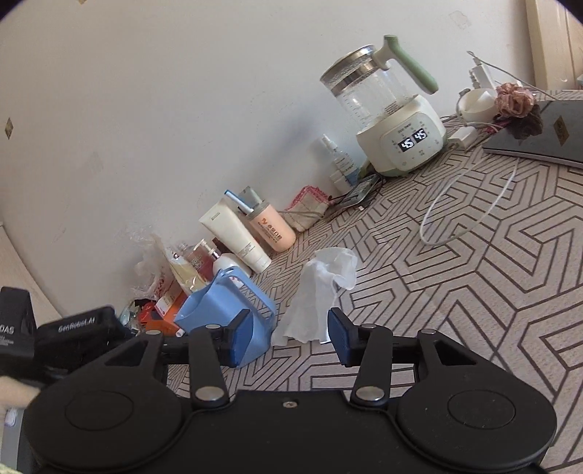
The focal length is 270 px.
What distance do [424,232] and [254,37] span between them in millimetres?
607

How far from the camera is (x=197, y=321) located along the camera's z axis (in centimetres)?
29.7

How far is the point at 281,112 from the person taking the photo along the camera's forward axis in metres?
0.585

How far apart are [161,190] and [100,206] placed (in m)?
0.261

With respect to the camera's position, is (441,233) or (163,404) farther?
(441,233)

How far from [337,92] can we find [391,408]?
19.52 inches

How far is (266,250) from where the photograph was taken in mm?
669

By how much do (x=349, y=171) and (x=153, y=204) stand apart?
1.780 ft

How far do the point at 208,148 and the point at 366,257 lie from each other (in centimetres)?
50.8

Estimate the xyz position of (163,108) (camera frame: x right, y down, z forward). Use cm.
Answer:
(-33.7, -39.1, 59.6)

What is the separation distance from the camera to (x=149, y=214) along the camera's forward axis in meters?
0.718

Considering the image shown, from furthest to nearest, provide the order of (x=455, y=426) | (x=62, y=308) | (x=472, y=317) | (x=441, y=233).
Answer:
(x=62, y=308)
(x=441, y=233)
(x=472, y=317)
(x=455, y=426)

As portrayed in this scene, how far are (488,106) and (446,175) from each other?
0.585ft

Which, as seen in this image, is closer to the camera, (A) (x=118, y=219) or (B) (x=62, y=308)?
(A) (x=118, y=219)

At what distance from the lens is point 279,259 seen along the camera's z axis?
0.598 meters

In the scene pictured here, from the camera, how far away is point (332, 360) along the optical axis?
0.228 metres

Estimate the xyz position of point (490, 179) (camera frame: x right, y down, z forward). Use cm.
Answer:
(23.4, -8.8, 24.4)

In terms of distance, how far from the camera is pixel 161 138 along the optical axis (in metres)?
0.630

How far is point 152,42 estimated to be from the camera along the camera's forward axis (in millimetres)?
514

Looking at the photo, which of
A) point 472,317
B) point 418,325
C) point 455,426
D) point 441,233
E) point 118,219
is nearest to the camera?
point 455,426

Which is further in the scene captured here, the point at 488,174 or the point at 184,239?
the point at 184,239

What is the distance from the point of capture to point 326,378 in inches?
8.44

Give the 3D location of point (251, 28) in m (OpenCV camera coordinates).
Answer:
(-0.094, -0.560, 0.497)
